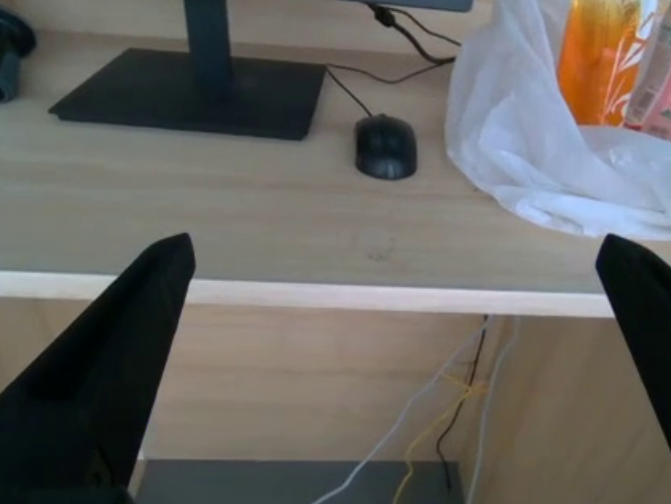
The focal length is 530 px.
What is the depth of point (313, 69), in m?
0.570
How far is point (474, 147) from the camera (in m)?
0.411
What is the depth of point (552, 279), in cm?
32.7
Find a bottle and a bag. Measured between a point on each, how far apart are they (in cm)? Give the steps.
Bottle: at (614, 3), depth: about 36.9 cm
Bag: at (593, 181), depth: about 35.9 cm
Difference in the image plane: about 13.0 cm
Depth difference = 36.9 - 35.9 = 1.0 cm
Straight-line distance = sqrt(difference in the image plane^2 + depth difference^2) = sqrt(13.0^2 + 1.0^2) = 13.0 cm
